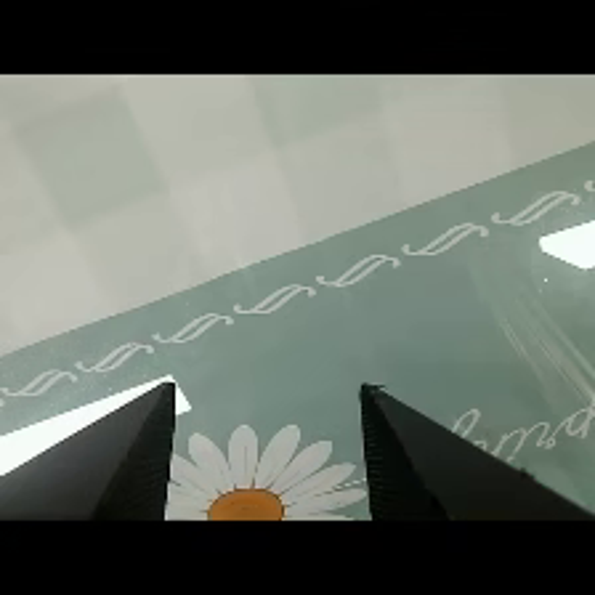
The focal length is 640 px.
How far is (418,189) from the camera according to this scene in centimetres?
23.1

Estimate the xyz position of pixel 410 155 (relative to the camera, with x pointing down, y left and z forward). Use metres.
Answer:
(-0.054, -0.047, 0.224)

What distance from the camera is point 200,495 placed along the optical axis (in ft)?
1.013

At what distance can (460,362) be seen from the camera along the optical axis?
277 millimetres

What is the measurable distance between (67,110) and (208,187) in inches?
2.05

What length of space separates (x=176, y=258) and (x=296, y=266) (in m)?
0.045

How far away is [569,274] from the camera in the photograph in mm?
256

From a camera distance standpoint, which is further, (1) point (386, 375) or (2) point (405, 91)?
(1) point (386, 375)

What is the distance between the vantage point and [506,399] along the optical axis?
11.45 inches

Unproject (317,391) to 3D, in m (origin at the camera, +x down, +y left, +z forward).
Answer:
(0.037, -0.018, 0.279)

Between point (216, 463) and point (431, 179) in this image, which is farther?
point (216, 463)

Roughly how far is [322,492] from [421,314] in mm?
109

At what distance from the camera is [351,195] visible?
0.230 meters

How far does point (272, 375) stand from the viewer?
273 mm

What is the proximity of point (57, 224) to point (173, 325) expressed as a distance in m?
0.059

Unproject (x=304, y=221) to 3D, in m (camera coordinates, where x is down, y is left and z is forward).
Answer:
(-0.032, -0.010, 0.235)

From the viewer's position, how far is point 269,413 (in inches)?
11.18

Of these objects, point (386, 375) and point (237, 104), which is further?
point (386, 375)

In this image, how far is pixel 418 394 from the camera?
0.285 metres

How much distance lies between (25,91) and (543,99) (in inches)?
6.72

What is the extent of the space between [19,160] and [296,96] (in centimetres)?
9.5
